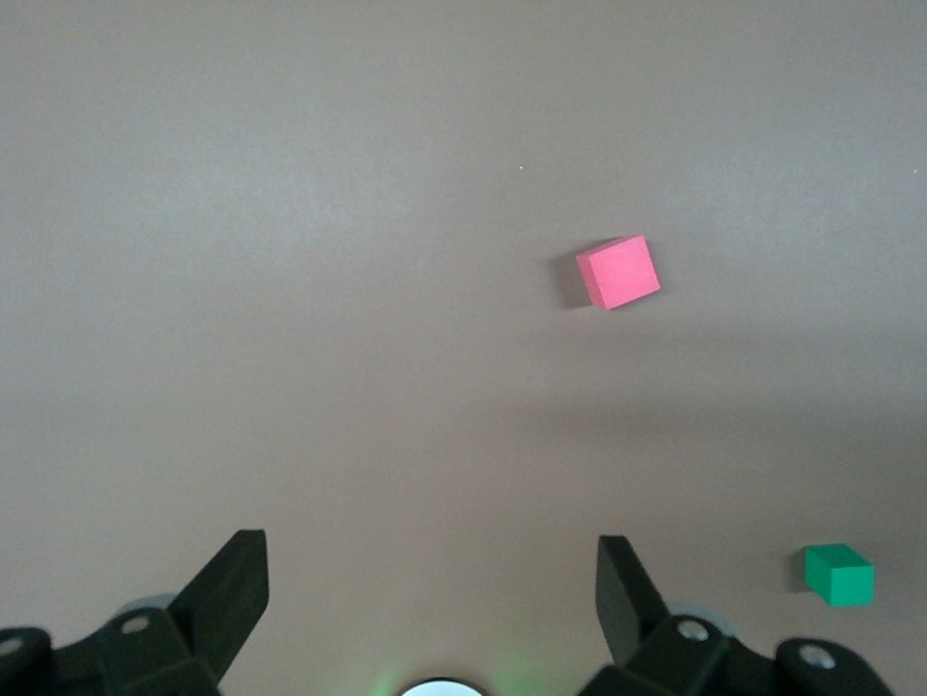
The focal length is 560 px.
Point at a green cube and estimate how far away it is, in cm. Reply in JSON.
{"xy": [840, 576], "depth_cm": 64.3}
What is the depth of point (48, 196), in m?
0.61
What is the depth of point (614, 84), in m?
0.59
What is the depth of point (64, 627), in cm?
69.8
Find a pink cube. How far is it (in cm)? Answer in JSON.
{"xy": [619, 274], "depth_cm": 57.1}
